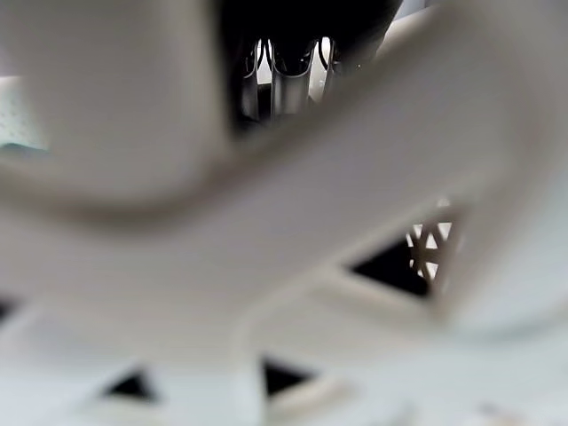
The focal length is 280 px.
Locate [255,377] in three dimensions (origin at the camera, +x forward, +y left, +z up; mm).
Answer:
(66, 4, -36)

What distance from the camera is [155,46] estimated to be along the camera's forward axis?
0.037 metres

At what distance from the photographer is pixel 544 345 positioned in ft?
0.203

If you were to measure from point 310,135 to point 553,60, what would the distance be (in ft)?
0.150

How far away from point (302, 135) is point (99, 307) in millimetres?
49

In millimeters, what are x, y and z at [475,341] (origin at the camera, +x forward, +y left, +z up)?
(63, -46, -26)

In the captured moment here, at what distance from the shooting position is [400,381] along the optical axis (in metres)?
0.070

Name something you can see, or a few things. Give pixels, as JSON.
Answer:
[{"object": "white lattice", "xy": [292, 240]}]

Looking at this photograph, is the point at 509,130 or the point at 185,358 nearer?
the point at 509,130

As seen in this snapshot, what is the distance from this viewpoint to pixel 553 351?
62 millimetres

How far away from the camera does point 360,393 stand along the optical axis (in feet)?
0.230

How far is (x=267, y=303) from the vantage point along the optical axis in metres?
0.060

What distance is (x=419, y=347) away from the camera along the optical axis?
6.1 cm

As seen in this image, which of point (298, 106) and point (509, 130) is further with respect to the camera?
point (298, 106)

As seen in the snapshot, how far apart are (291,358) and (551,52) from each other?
7.6cm

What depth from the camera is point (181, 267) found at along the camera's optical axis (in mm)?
64
